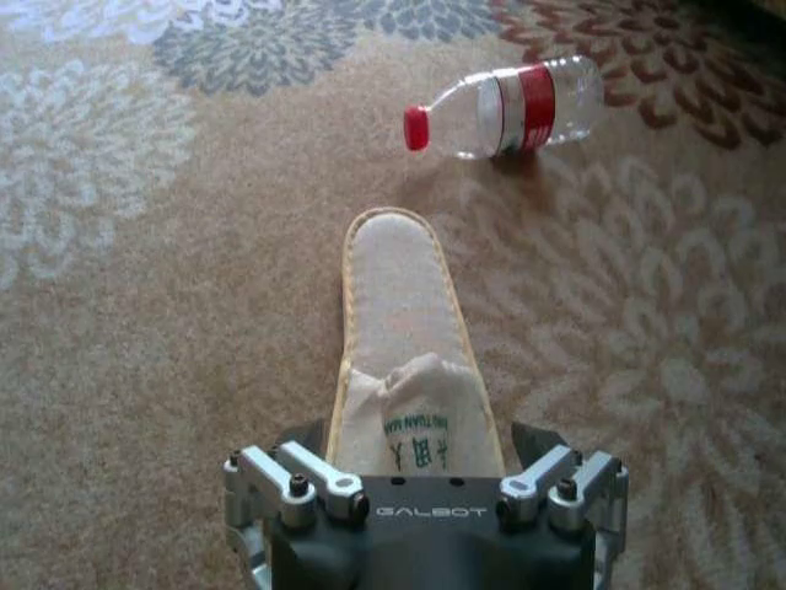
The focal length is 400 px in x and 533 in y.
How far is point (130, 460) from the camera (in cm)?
24.4
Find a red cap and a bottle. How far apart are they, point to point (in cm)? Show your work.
Red cap: at (415, 117), depth ≈ 38.4 cm
Bottle: at (509, 110), depth ≈ 38.5 cm
Difference in the image plane ≈ 9.0 cm
Depth difference = 38.5 - 38.4 = 0.1 cm
Total distance = √(difference in the image plane² + depth difference²) = √(9.0² + 0.1²) = 9.0 cm
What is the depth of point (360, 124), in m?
0.453
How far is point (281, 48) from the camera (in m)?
0.552
